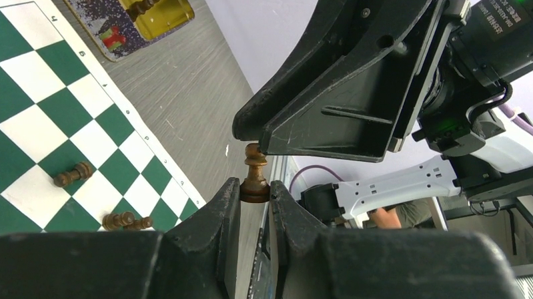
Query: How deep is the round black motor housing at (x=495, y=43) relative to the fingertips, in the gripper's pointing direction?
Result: 0.093 m.
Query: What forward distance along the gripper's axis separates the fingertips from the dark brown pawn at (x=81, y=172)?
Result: 0.058 m.
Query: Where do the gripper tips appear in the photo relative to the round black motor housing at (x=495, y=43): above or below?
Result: Below.
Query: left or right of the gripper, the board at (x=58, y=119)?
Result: Left.
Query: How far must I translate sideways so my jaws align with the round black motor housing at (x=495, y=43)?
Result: 0.161 m to the right.
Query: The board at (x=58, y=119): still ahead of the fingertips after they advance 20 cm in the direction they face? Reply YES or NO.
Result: NO.
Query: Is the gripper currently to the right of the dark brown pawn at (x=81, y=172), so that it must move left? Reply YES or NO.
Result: YES.
